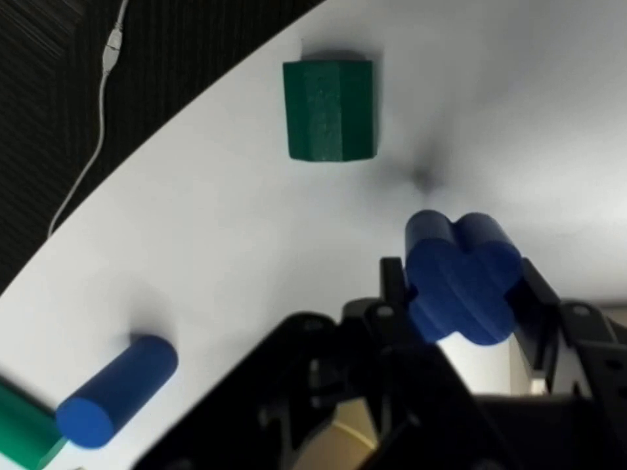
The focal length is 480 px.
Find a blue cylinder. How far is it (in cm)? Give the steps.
Pixel: (117, 390)
Opposite edges: (99, 371), (137, 413)
Size in pixels = √((137 − 99)² + (413 − 371)²) = 57 px
Real size ≈ 2.8 cm
Distance from the camera = focal length × real size ÷ size in pixels = 480 × 2.8 ÷ 57 = 23.6 cm
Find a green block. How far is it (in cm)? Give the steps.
Pixel: (329, 111)
Opposite edges: (329, 59), (333, 161)
Size in pixels = √((333 − 329)² + (161 − 59)²) = 102 px
Real size ≈ 3.8 cm
Distance from the camera = focal length × real size ÷ size in pixels = 480 × 3.8 ÷ 102 = 17.9 cm
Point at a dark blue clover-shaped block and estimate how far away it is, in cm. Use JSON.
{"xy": [460, 289], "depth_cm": 14.8}
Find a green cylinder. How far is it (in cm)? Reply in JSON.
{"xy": [7, 424], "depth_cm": 28.9}
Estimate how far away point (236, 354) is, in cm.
27.6
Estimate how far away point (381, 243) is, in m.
0.244
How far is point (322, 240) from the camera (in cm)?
24.7
